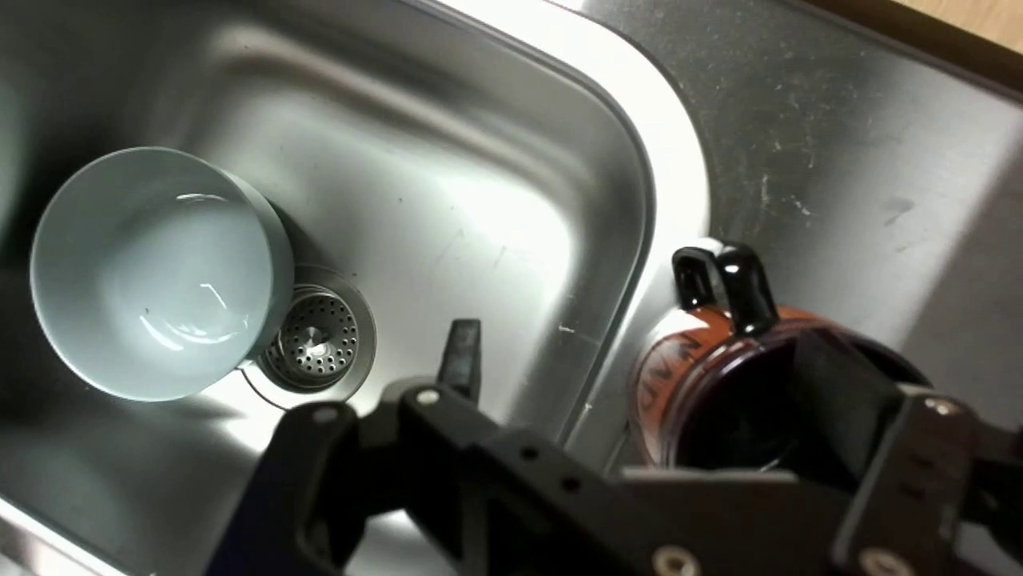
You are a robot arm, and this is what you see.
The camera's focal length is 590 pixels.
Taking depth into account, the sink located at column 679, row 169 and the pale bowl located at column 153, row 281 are forty-three centimetres apart.
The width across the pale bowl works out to eighteen centimetres.
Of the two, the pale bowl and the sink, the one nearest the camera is the sink.
